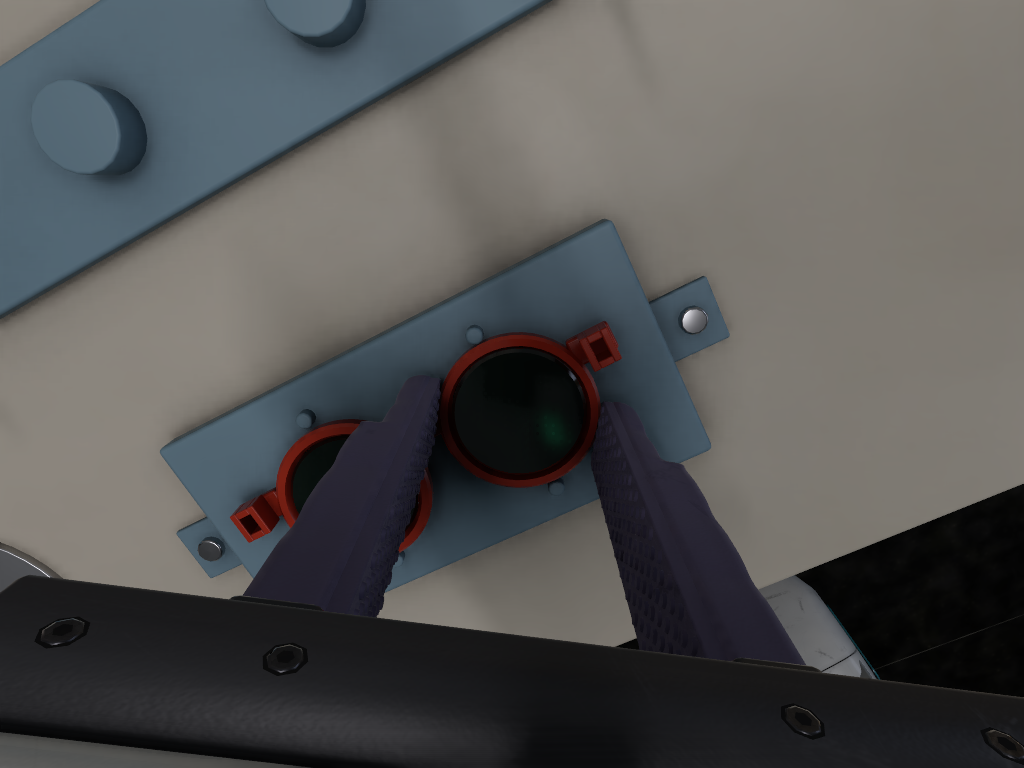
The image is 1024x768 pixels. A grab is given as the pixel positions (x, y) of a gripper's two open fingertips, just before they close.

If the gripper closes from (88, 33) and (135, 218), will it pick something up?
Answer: Yes

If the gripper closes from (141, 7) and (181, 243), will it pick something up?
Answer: No

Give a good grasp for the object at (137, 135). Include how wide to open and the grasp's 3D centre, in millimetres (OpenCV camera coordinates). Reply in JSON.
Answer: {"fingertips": [[98, 44], [102, 208]], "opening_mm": 47, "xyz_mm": [-126, -78, 187]}

